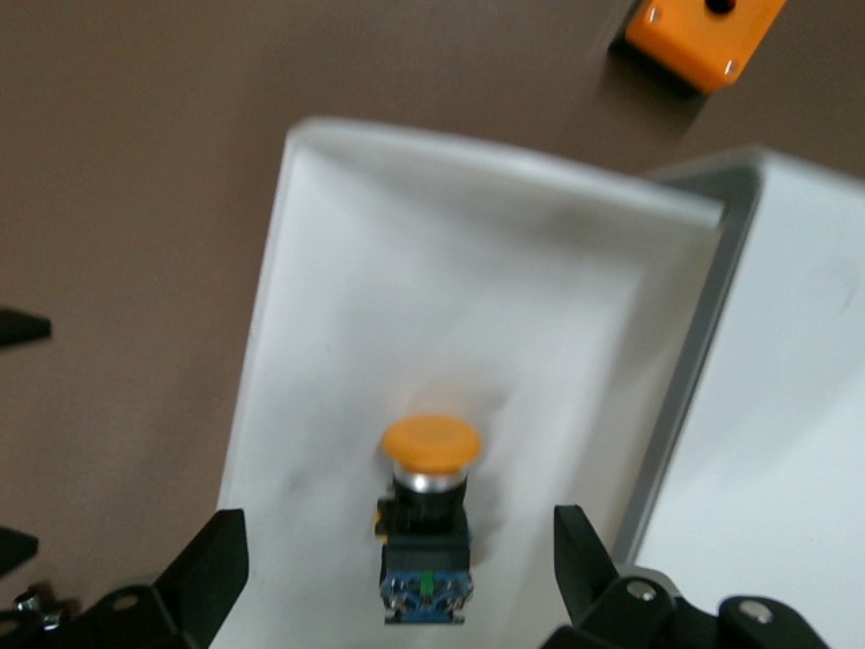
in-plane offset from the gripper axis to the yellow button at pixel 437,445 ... Right: 0.5 inches; up: 0.1 inches
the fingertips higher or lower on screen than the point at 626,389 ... Lower
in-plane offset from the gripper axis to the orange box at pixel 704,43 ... Right: 7.5 inches; up: 8.8 inches
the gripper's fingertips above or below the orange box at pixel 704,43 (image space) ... Below
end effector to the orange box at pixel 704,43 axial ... 7.9 inches
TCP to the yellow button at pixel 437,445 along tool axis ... 2.4 inches
